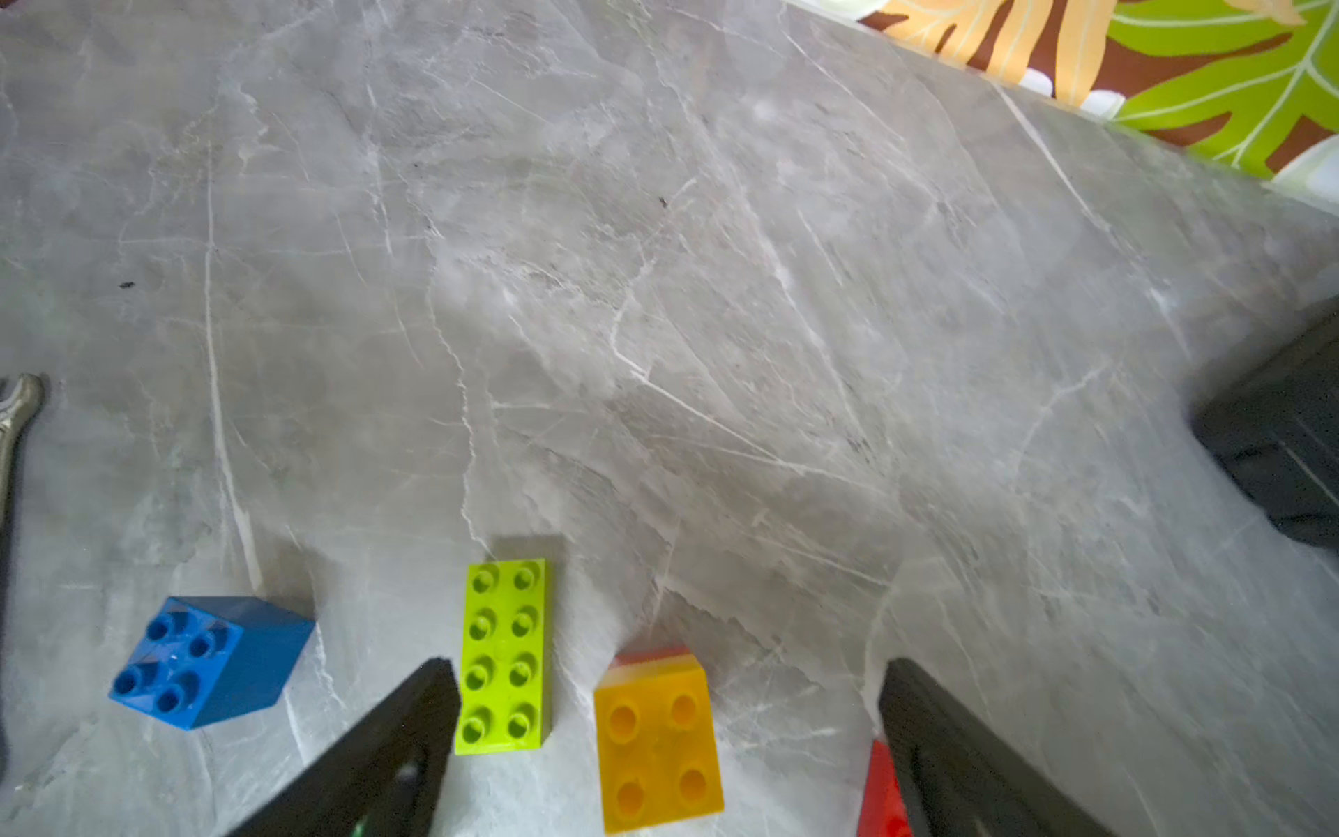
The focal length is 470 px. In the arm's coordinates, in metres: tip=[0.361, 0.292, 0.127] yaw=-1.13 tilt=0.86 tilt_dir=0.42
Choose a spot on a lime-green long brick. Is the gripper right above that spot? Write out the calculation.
Lime-green long brick: at (505, 655)
Spot straight below the gripper: (665, 670)
Offset right in the image ~ -0.061 m
Offset up in the image ~ 0.000 m
Image right, in the arm's axes = (cos(yaw), sin(yaw)) = (cos(-1.13), sin(-1.13)) = (0.427, -0.904)
Image up, in the arm's axes = (-sin(yaw), cos(yaw)) = (0.904, 0.427)
Move = offset right * image right + offset up * image up = -0.061 * (0.427, -0.904) + 0.000 * (0.904, 0.427) = (-0.026, 0.055) m
Goal = tip + move = (0.361, 0.292) + (-0.026, 0.055) = (0.335, 0.347) m
Distance to move = sqrt((-0.026)**2 + 0.055**2) = 0.061 m
Lined up (within 0.02 m)? 0.061 >= 0.02, so no
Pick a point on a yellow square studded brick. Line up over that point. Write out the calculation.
Yellow square studded brick: at (655, 746)
Spot straight below the gripper: (665, 670)
Offset right in the image ~ -0.002 m
Offset up in the image ~ -0.017 m
Image right, in the arm's axes = (cos(yaw), sin(yaw)) = (cos(-1.13), sin(-1.13)) = (0.427, -0.904)
Image up, in the arm's axes = (-sin(yaw), cos(yaw)) = (0.904, 0.427)
Move = offset right * image right + offset up * image up = -0.002 * (0.427, -0.904) + (-0.017) * (0.904, 0.427) = (-0.016, -0.005) m
Goal = tip + move = (0.361, 0.292) + (-0.016, -0.005) = (0.345, 0.287) m
Distance to move = sqrt((-0.016)**2 + (-0.005)**2) = 0.017 m
Lined up before moving (within 0.02 m)? 0.017 < 0.02, so yes
